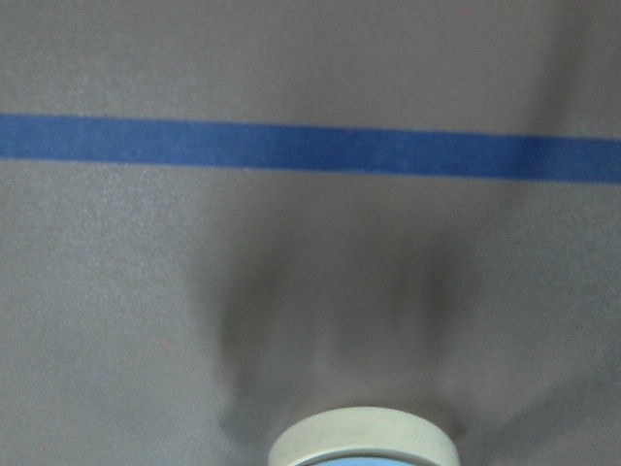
Input: As seen in the photo, which lies farther from the camera: the spot at (212,206) or the spot at (26,437)?
Output: The spot at (26,437).
Input: How much distance separates the camera from the spot at (54,432)? (in centimeters)
Output: 15.8 centimeters.
Input: Is the spot at (451,87) set back farther from the camera than the spot at (227,309)? Yes or no?
Output: No.
Input: Checking: how far is the spot at (604,286) from my camera right now? (in centimeters)
Output: 11.9 centimeters.
Input: How far from the camera would you say the spot at (338,17) is? (in centimeters)
Output: 8.6 centimeters.
Input: The spot at (54,432) from the spot at (451,87), distance? (in centimeters)
Output: 16.8 centimeters.
Input: how far apart the spot at (227,309) and the spot at (26,437)
(in centimeters)
Output: 9.9 centimeters.
